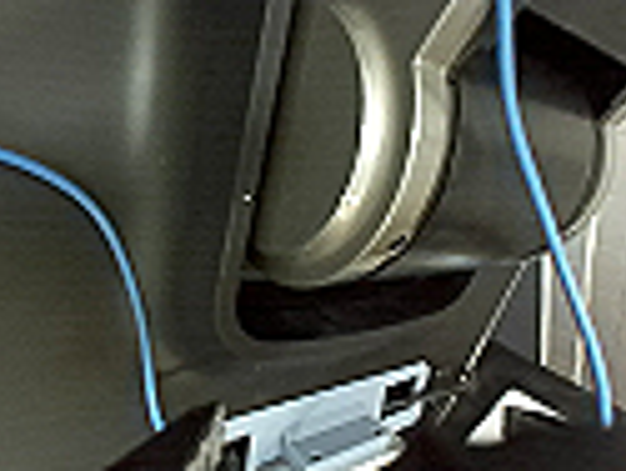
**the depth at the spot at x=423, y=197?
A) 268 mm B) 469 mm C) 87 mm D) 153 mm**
D

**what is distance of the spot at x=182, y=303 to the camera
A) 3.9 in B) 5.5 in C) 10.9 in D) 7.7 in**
D

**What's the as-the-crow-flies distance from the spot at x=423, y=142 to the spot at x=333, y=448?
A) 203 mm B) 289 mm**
A

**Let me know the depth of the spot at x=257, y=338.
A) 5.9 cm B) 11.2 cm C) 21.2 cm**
C

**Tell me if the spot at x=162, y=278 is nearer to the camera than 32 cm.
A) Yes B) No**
A

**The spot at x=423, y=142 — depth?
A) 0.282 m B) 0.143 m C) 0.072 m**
B

